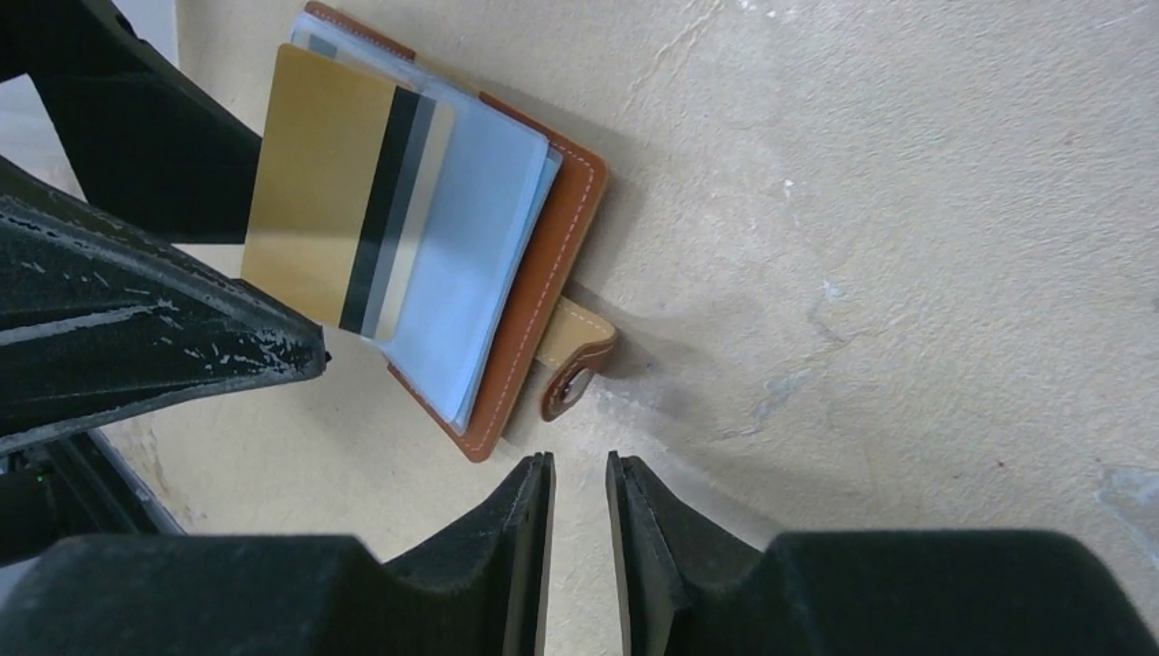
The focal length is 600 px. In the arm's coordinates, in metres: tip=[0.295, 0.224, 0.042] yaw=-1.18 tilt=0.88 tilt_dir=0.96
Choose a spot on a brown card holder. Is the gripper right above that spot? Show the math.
Brown card holder: pixel (556, 334)
Spot straight below the gripper: (641, 417)
Gap right in the image ≈ -0.023 m
Gap up in the image ≈ 0.023 m
Image right, in the arm's axes = (cos(yaw), sin(yaw)) = (cos(-1.18), sin(-1.18)) = (0.381, -0.925)
Image up, in the arm's axes = (-sin(yaw), cos(yaw)) = (0.925, 0.381)
Move = gap right × image right + gap up × image up = -0.023 × (0.381, -0.925) + 0.023 × (0.925, 0.381) = (0.013, 0.030) m
Target = tip + move = (0.295, 0.224) + (0.013, 0.030) = (0.308, 0.254) m
Length of the move = √(0.013² + 0.030²) = 0.033 m
Lined up (within 0.02 m)? 0.033 ≥ 0.02, so no
